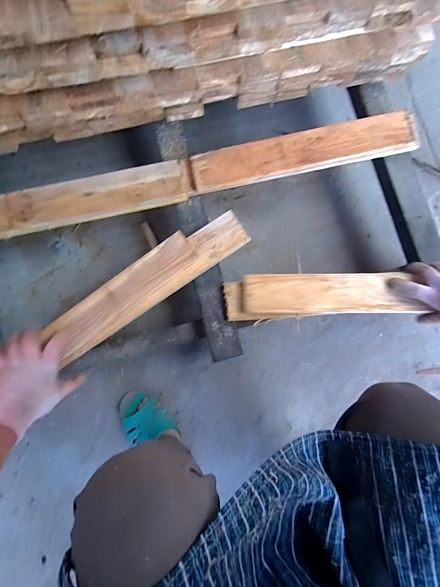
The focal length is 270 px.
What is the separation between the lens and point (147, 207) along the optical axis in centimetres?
53.5

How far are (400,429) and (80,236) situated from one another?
0.712m

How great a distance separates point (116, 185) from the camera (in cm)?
51.4

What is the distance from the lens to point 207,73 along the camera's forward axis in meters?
0.453

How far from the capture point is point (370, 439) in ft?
1.056

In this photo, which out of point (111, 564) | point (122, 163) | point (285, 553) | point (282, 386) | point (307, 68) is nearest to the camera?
point (111, 564)

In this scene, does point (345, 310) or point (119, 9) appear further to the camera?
point (345, 310)

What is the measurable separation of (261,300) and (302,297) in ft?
0.249

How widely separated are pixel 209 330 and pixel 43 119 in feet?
1.488

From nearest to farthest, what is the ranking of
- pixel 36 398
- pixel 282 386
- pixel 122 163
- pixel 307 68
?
pixel 36 398
pixel 307 68
pixel 282 386
pixel 122 163

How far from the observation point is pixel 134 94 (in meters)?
0.455

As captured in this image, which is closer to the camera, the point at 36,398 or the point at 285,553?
the point at 285,553

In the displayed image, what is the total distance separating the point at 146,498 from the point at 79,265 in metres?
0.565

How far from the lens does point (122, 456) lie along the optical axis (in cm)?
25.0

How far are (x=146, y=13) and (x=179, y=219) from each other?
0.291m

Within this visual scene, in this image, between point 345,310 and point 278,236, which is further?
point 278,236

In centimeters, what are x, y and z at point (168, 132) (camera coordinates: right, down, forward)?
(-10.7, -33.6, 56.9)

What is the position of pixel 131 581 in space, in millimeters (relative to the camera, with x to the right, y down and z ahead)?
(-58, 188, 178)

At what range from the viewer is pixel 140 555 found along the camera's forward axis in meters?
0.184

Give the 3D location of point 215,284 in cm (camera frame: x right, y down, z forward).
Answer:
(-0.9, -1.8, 53.4)

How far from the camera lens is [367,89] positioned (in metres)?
0.607

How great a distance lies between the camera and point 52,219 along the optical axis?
51.2cm

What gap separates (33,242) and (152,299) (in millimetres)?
359
